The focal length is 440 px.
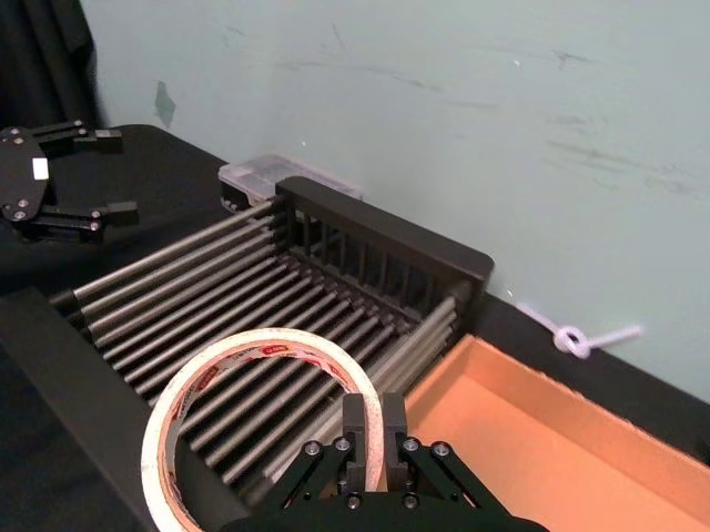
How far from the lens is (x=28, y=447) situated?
281 mm

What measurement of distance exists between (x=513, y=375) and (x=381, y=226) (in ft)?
0.492

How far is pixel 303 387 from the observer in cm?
31.9

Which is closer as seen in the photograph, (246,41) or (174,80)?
(246,41)

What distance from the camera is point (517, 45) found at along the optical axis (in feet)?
1.037

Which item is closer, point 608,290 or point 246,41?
point 608,290

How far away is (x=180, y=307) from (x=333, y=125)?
0.829 ft

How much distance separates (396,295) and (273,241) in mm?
133

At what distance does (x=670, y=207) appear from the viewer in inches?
11.54

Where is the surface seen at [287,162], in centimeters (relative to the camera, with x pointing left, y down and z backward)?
(8.6, -13.6, -54.1)

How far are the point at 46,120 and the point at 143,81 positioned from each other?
0.819ft

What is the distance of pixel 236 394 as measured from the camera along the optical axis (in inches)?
12.36

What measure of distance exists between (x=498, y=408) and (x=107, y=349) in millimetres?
297

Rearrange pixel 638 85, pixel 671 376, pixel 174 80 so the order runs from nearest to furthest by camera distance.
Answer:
1. pixel 638 85
2. pixel 671 376
3. pixel 174 80

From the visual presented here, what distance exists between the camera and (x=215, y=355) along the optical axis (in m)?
0.187

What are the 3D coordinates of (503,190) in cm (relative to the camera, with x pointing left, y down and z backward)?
(-12.5, -7.1, -37.4)

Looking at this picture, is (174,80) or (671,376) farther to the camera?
(174,80)

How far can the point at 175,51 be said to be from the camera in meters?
0.631

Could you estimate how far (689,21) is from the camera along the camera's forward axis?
24.9 cm

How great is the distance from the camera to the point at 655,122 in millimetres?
279

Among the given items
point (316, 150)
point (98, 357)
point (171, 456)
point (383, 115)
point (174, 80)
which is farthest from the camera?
point (174, 80)

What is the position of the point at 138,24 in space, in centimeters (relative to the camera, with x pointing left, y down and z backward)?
(34.2, -38.7, -67.4)

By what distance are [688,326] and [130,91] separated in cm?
89.7
